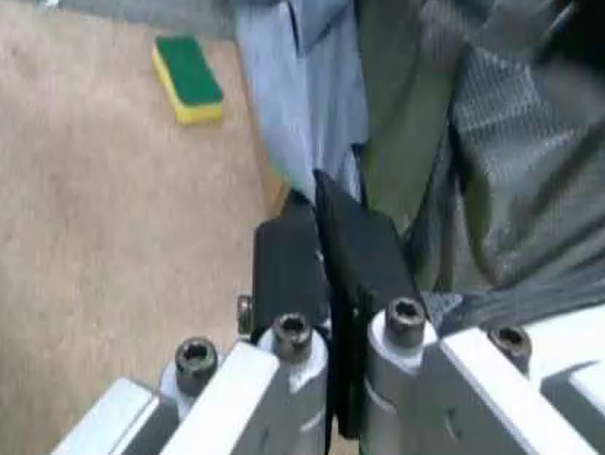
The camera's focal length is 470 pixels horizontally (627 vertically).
> How far would I have to move to get from the spot at [53, 60] to the sponge seen at [185, 79] in a straight line?
[A] 172 mm
[B] 107 mm
[A] 172 mm
> How far would I have to move to get from the spot at [193, 133] to the spot at [54, 187] in a straight line?
[A] 101 mm
[B] 53 mm
[C] 365 mm
[D] 191 mm
[D] 191 mm
> How far would I have to move to get from the spot at [126, 347] to the spot at [229, 250] in a straight line?
[A] 79 mm
[B] 158 mm
[B] 158 mm
> How far would I have to move to get from the spot at [187, 171] to the spot at [3, 181] in a straight line?
[A] 426 mm
[B] 208 mm
[C] 870 mm
[B] 208 mm
> Depth to the spot at [3, 181], please.
[A] 1521 mm
[B] 850 mm
[C] 474 mm
[D] 265 mm
[C] 474 mm
> Are the camera and the sponge seen at [185, 79] more than 400 mm apart?
[A] No
[B] Yes
[B] Yes
> From this vantage point, how far off is the spot at [187, 171]?
[A] 376 mm
[B] 938 mm
[C] 593 mm
[D] 1482 mm
[C] 593 mm
> From this vantage point, how far off is the spot at [229, 250]?
[A] 306 mm
[B] 1036 mm
[C] 563 mm
[D] 1907 mm
[C] 563 mm
